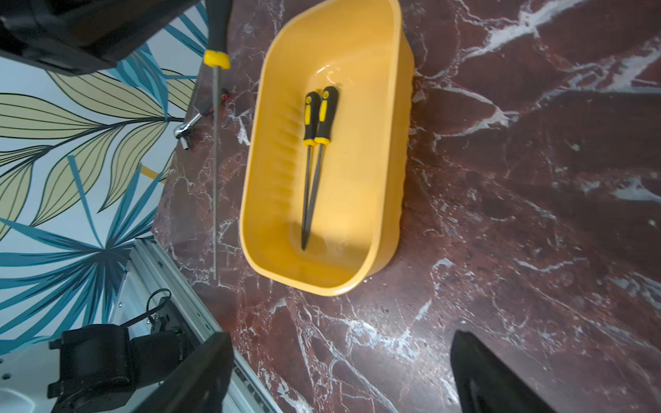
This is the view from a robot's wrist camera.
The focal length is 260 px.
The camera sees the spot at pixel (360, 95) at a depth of 28.3 centimetres.
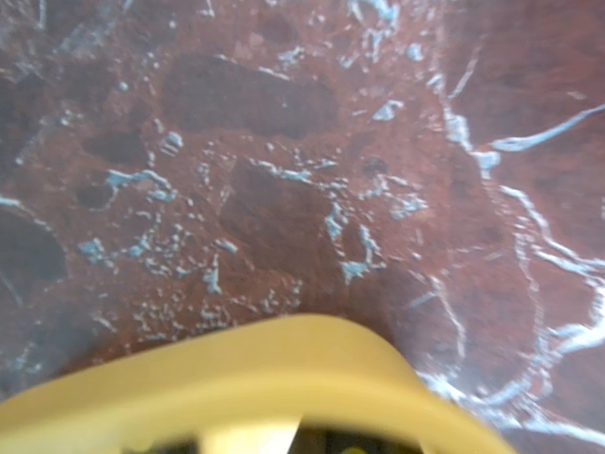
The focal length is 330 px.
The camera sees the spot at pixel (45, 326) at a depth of 11.6 centimetres.
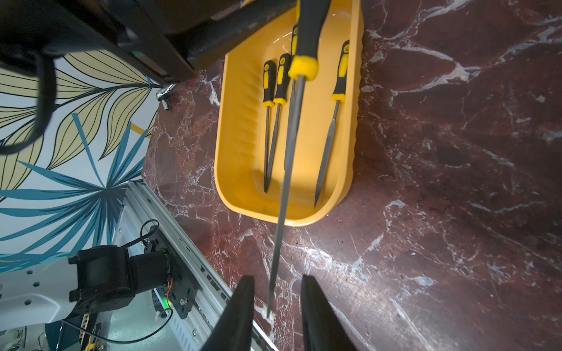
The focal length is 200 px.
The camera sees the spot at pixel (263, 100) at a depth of 27.9 centimetres.
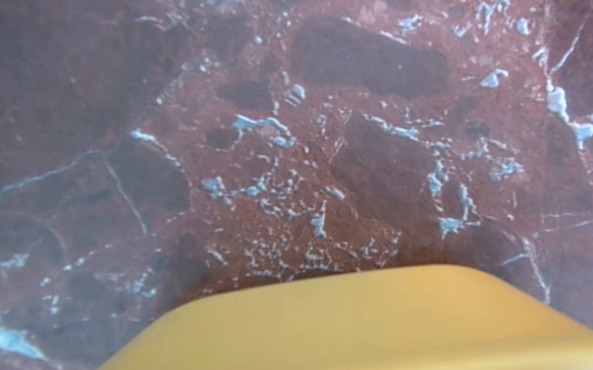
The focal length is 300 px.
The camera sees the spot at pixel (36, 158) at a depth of 10.9 centimetres.
